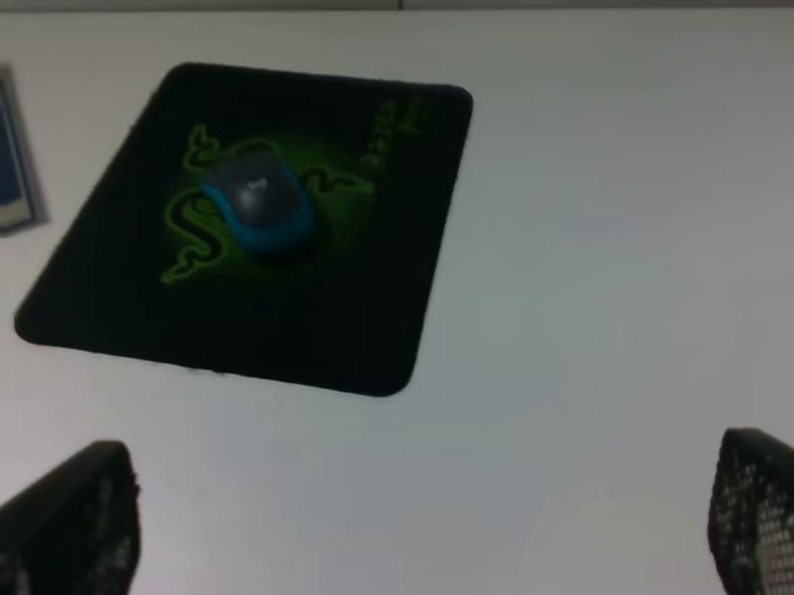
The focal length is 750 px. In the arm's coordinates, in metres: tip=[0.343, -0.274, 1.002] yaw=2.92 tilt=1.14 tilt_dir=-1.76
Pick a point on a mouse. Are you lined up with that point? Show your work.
Mouse: at (261, 197)
Going straight down, the gripper lands: below the picture
Gap right in the picture ~ -0.090 m
Gap up in the picture ~ 0.305 m
Picture right, in the arm's axes = (cos(yaw), sin(yaw)) = (cos(2.92), sin(2.92)) = (-0.976, 0.220)
Picture up, in the arm's axes = (-sin(yaw), cos(yaw)) = (-0.220, -0.976)
Move = gap right * picture right + gap up * picture up = -0.090 * (-0.976, 0.220) + 0.305 * (-0.220, -0.976) = (0.021, -0.317) m
Goal = tip + move = (0.343, -0.274) + (0.021, -0.317) = (0.364, -0.591) m
Distance to move = sqrt(0.021**2 + (-0.317)**2) = 0.318 m
Lined up (within 0.02 m)? 0.318 >= 0.02, so no
